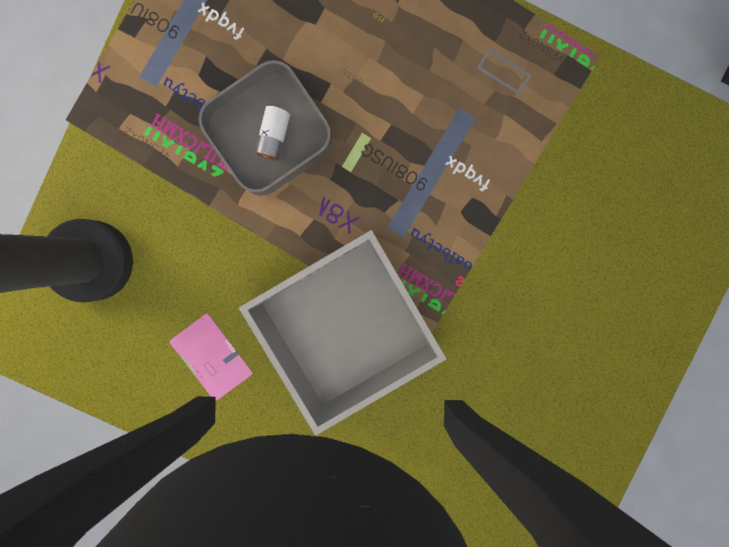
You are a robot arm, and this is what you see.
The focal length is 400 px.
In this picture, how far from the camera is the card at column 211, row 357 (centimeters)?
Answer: 45.6
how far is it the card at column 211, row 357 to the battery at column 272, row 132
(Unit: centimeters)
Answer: 25.6
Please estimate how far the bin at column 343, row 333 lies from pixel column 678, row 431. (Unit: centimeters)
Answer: 123.1
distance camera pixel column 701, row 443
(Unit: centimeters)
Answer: 116.7
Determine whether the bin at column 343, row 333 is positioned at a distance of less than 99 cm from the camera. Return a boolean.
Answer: true
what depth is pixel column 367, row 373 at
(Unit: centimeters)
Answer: 45.7
